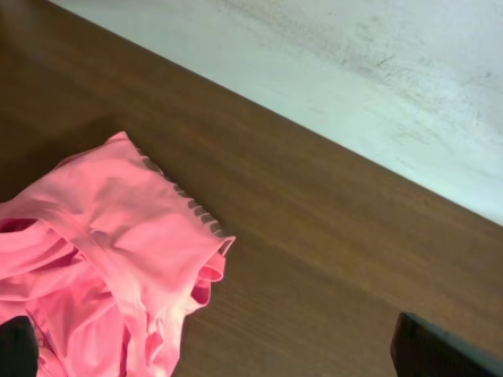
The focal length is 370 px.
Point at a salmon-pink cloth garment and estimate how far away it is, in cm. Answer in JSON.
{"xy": [93, 296], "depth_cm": 32.2}
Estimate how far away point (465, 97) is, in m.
0.301
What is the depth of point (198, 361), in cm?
36.1
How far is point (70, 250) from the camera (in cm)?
32.0
